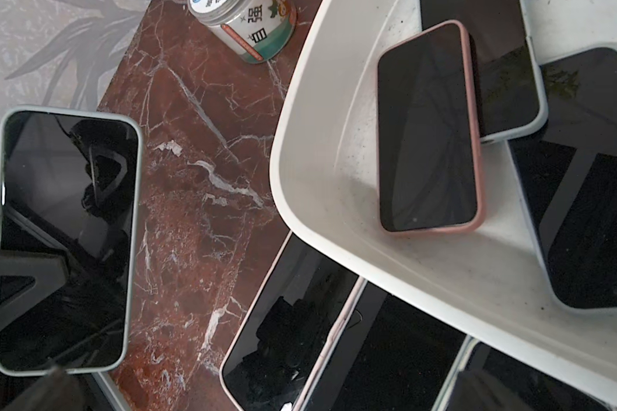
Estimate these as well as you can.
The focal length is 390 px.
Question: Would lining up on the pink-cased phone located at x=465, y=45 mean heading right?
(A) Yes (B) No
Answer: A

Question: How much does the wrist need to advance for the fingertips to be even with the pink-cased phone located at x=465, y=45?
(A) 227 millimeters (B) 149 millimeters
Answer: A

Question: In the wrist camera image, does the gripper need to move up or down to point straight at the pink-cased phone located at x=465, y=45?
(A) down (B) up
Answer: B

